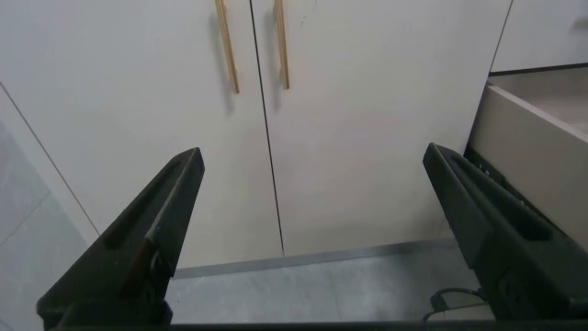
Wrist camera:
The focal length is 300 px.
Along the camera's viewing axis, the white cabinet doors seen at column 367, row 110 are 569 mm out.
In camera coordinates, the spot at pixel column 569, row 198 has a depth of 440 mm.
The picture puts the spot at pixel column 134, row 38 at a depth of 460 mm.
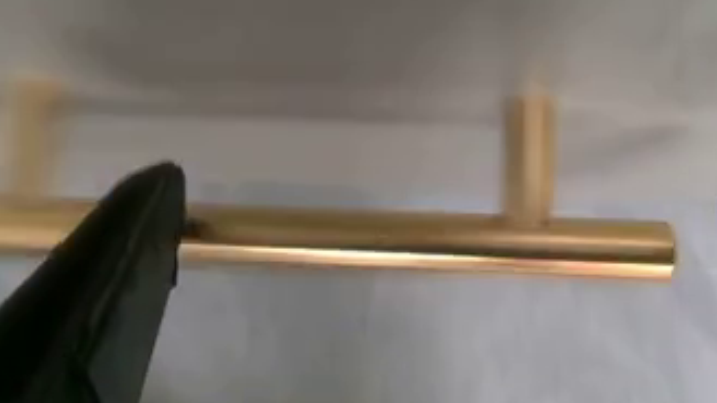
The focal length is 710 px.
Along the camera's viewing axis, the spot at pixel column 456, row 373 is 573 mm out.
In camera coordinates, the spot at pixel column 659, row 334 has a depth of 574 mm.
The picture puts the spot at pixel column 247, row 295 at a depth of 594 mm.
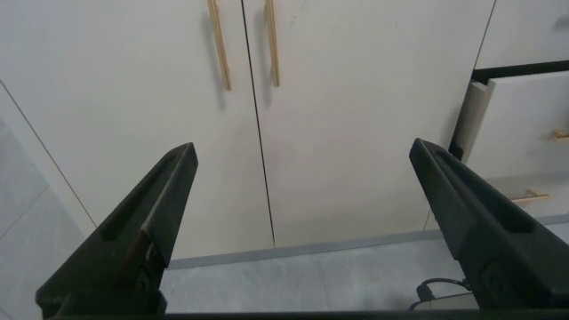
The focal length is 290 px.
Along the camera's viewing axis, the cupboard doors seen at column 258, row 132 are 584 mm out.
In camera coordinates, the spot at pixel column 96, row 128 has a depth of 545 mm.
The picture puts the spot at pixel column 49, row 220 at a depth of 606 mm.
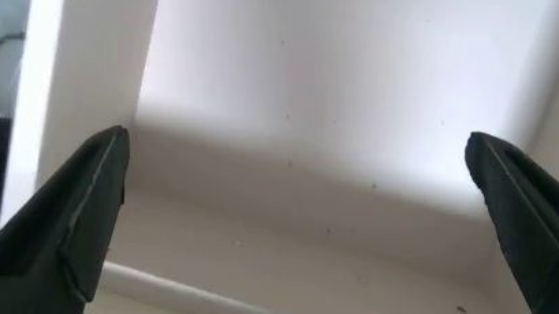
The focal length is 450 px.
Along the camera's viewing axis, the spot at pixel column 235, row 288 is 269 mm out.
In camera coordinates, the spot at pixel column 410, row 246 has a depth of 382 mm.
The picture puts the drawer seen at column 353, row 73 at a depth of 366 mm.
